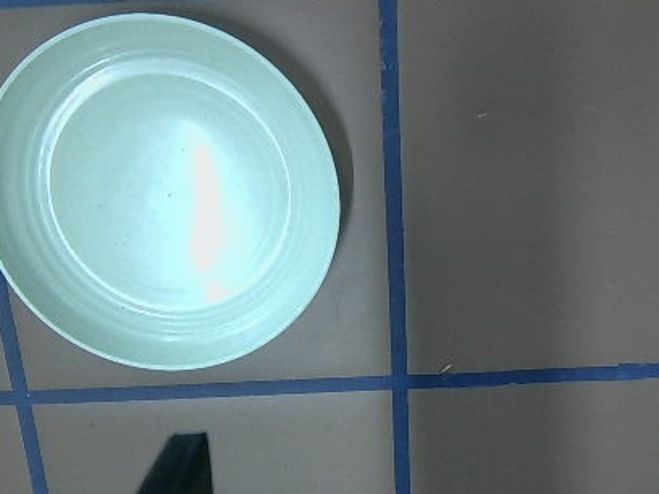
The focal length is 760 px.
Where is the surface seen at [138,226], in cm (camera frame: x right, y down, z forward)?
(-11.0, -1.2, 44.7)

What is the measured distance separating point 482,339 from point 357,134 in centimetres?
14.7

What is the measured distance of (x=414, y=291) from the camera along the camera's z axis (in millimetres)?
454

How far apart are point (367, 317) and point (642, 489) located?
0.220m

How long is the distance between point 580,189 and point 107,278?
11.11 inches

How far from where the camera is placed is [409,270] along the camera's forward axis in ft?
1.477

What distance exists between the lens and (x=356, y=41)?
41.4 centimetres

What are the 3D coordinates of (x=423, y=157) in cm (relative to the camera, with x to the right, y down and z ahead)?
(5.4, -5.1, 43.0)

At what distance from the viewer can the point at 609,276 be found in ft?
1.454

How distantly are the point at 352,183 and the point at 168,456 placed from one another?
0.315 m

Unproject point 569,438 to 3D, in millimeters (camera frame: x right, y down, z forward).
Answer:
(155, 124, 476)

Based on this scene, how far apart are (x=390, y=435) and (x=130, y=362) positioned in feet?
0.550

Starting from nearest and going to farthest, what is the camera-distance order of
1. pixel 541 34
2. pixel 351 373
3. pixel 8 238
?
pixel 541 34 < pixel 8 238 < pixel 351 373

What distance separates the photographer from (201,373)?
0.478 meters

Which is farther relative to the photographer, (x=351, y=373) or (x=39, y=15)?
(x=351, y=373)

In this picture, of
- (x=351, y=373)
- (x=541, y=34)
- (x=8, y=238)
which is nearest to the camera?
(x=541, y=34)

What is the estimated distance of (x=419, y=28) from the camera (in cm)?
41.0

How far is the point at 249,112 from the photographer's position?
1.380ft

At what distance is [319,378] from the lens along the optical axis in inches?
18.68

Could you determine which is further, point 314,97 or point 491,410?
point 491,410

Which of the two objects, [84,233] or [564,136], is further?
[84,233]

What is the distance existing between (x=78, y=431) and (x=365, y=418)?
0.608 feet

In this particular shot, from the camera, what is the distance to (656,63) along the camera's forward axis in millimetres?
407
